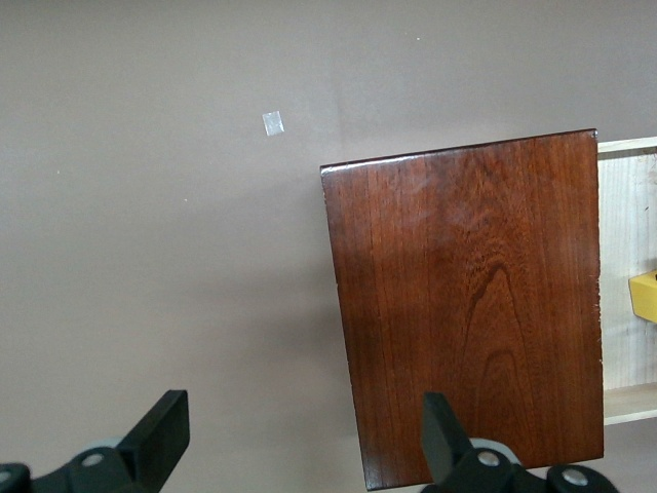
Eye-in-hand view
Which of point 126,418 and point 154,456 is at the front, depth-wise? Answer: Point 154,456 is closer to the camera.
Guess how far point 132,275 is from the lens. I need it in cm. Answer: Its depth is about 58.9 centimeters.
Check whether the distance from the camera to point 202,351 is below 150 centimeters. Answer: Yes
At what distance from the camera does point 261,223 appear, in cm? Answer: Around 57.8 centimeters.
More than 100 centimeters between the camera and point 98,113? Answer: No
